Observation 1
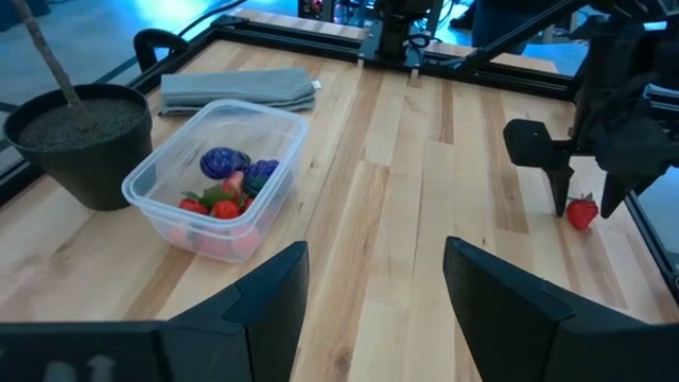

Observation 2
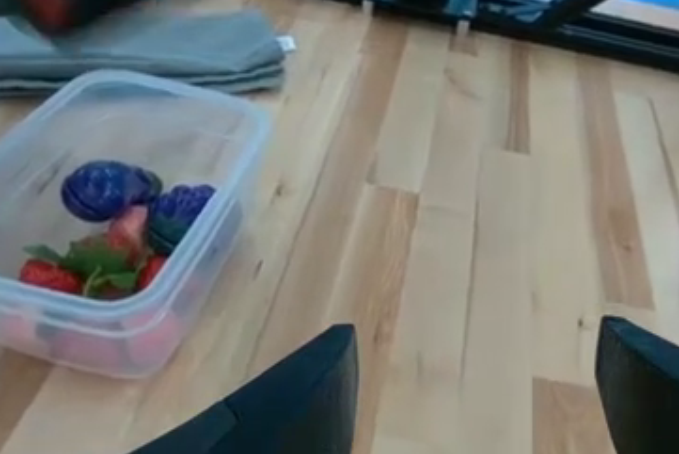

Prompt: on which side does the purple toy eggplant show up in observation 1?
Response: Left

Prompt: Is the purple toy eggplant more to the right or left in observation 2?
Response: Left

